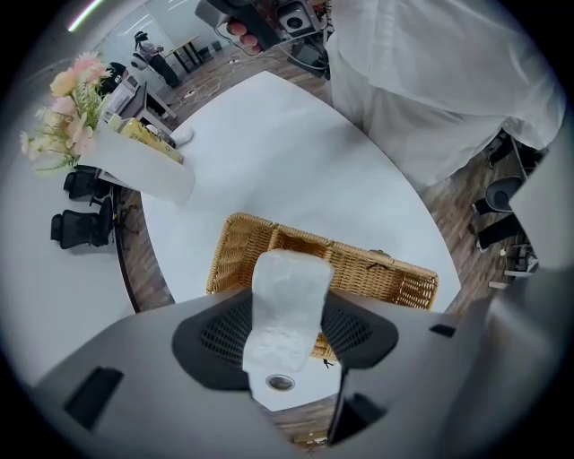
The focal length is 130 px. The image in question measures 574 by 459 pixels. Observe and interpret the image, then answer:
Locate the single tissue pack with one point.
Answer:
[287, 300]

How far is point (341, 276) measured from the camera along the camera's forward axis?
0.718 feet

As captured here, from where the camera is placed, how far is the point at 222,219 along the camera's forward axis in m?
0.264

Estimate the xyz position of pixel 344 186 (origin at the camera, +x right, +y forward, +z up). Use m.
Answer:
(0.111, 0.245, 0.079)

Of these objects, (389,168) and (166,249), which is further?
(166,249)

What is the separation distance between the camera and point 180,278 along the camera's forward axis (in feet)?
0.857

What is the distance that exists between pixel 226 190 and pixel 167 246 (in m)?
0.216

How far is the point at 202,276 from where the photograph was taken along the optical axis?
25.5cm

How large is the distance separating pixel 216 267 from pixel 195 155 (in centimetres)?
31.9

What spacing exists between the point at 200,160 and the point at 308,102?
0.321 m

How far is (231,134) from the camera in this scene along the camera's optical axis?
291 mm

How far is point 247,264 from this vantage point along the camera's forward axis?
0.779 feet

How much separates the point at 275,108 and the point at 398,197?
364 mm

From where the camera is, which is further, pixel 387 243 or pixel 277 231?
pixel 387 243

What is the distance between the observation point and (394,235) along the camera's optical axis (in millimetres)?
222

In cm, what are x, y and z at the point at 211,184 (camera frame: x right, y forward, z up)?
(-17.4, 27.8, 9.8)

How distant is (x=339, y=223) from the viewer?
0.237m

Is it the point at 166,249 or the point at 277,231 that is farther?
the point at 166,249
